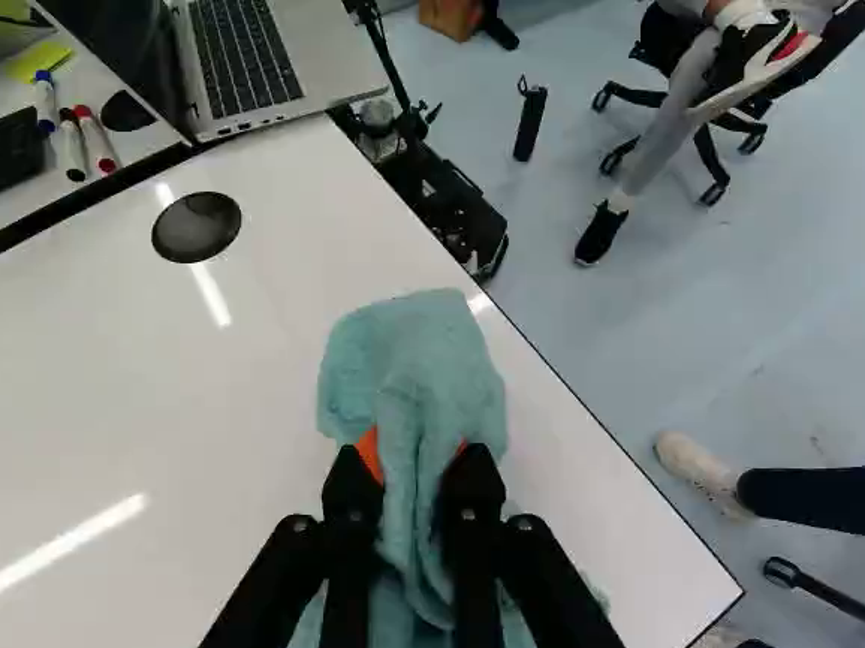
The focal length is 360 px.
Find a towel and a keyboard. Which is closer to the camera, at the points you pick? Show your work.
Towel: pixel (410, 373), depth ~ 14.0 cm
Keyboard: pixel (243, 59), depth ~ 42.9 cm
Compare the depths: 14.0 < 42.9
Closer: towel
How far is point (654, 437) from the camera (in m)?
1.052
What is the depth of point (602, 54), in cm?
169.0
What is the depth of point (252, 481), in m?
0.269
